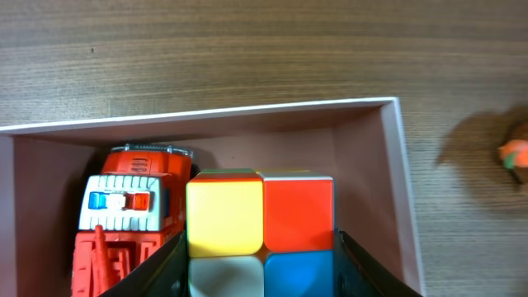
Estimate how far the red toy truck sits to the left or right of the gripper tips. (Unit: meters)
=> left by 0.064
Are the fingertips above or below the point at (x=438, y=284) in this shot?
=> above
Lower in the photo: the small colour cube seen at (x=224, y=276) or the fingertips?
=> the small colour cube seen at (x=224, y=276)
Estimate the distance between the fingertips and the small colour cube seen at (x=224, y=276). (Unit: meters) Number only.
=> 0.019
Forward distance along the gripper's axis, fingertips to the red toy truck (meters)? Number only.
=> 0.035
